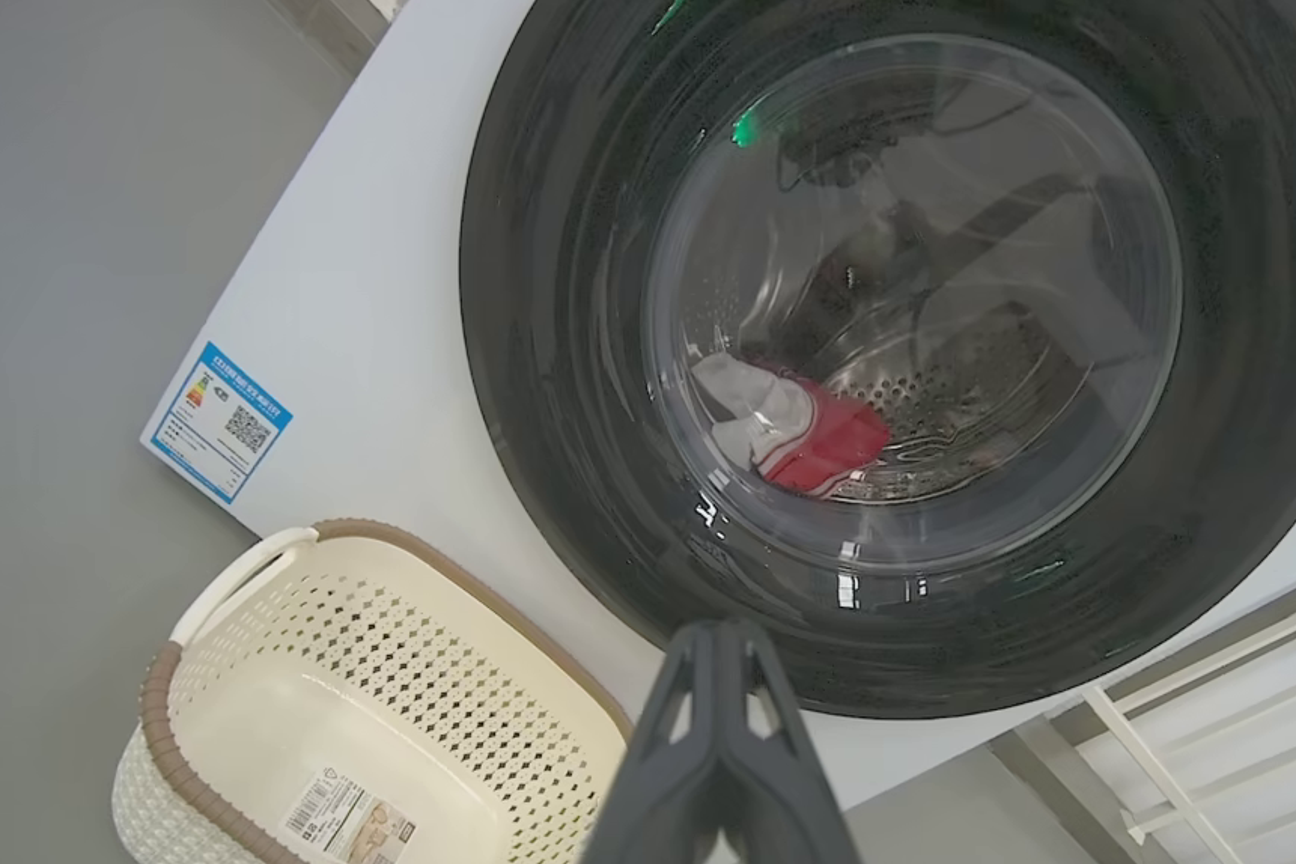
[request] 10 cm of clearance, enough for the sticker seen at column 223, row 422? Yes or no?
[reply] Yes
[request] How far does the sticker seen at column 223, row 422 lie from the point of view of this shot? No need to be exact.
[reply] 47 cm
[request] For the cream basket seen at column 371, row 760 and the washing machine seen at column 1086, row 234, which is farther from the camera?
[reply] The cream basket
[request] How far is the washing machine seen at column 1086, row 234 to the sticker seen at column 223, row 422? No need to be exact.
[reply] 53 cm
